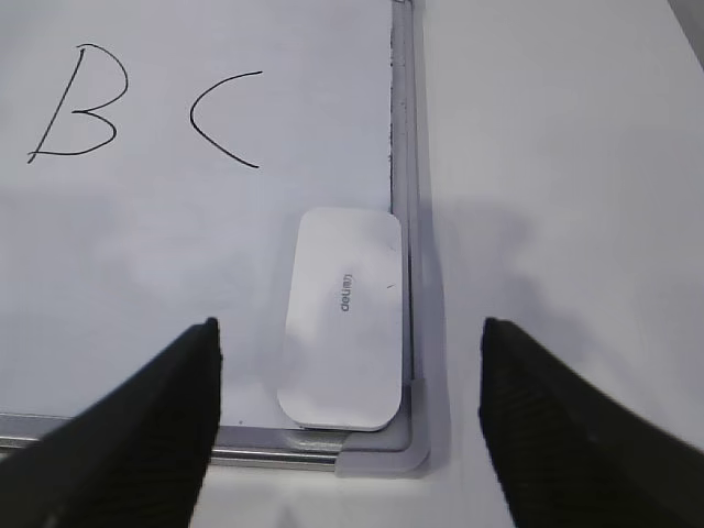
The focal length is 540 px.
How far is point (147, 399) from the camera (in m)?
0.084
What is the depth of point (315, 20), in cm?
48.4
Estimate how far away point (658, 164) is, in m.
0.414
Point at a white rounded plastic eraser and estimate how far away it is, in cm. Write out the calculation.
Position in the image: (341, 320)
Opposite edges: (286, 314), (401, 322)
Apparent size = sqrt((401 - 286)**2 + (322 - 314)**2) = 115 px
True size ~ 6.1 cm
Distance from the camera = focal length * true size / apparent size = 540 * 6.1 / 115 = 28.6 cm
